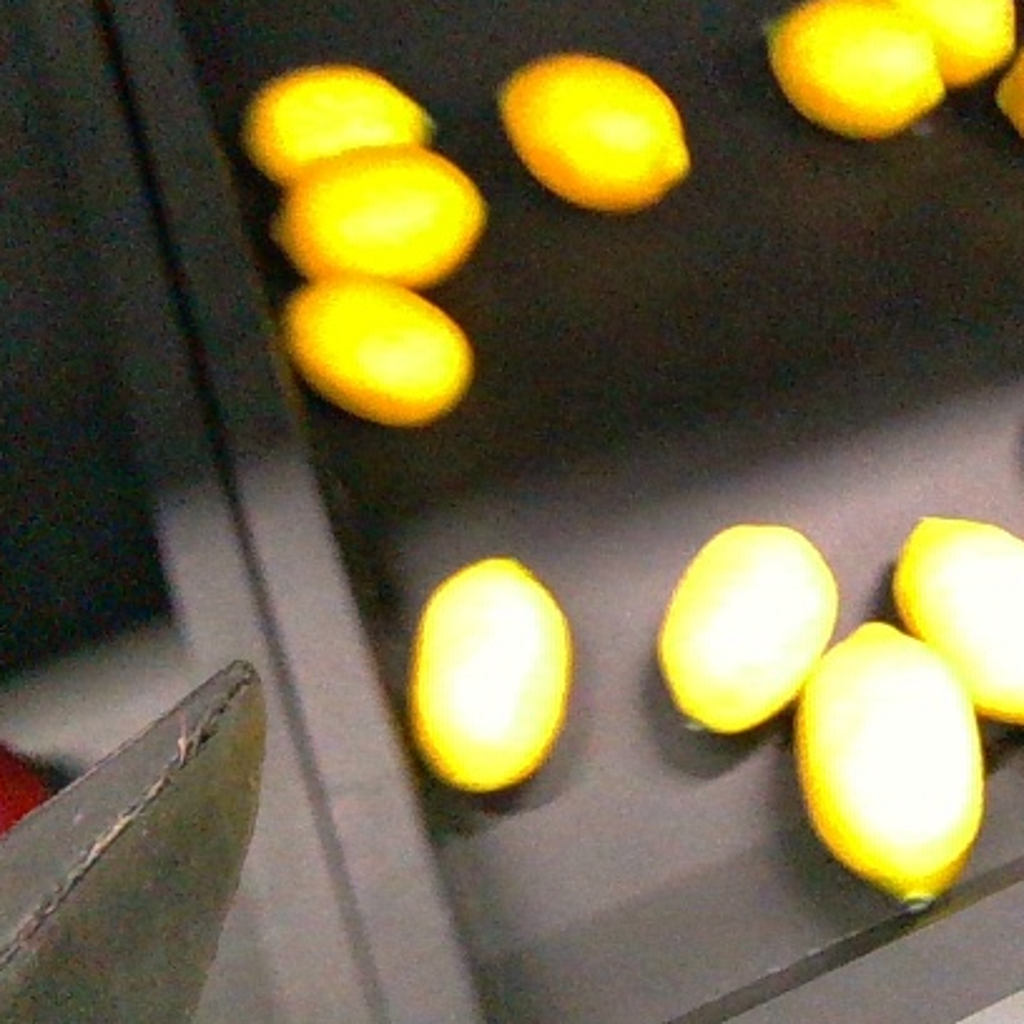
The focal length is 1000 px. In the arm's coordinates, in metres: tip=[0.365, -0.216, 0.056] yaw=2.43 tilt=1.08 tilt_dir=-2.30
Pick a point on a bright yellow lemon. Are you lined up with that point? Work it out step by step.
Bright yellow lemon: pixel (889, 759)
Spot straight below the gripper: (585, 978)
Gap right in the image ≈ 0.090 m
Gap up in the image ≈ 0.056 m
Image right, in the arm's axes = (cos(yaw), sin(yaw)) = (cos(2.43), sin(2.43)) = (-0.757, 0.653)
Image up, in the arm's axes = (-sin(yaw), cos(yaw)) = (-0.653, -0.757)
Move = gap right × image right + gap up × image up = 0.090 × (-0.757, 0.653) + 0.056 × (-0.653, -0.757) = (-0.105, 0.016) m
Target = tip + move = (0.365, -0.216) + (-0.105, 0.016) = (0.260, -0.200) m
Distance to move = √((-0.105)² + 0.016²) = 0.106 m
Lined up (within 0.02 m)? 0.106 ≥ 0.02, so no
